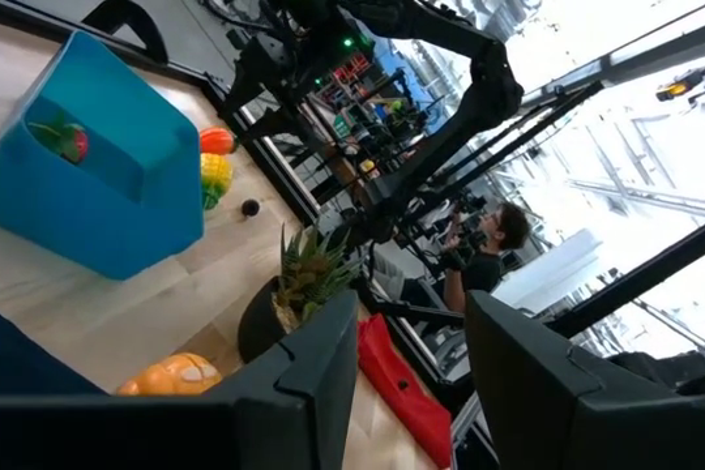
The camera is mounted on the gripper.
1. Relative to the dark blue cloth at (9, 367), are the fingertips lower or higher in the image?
higher
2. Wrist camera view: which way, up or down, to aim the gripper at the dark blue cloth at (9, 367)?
down
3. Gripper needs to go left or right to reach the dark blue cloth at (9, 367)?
left
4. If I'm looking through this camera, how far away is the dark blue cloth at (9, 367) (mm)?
206
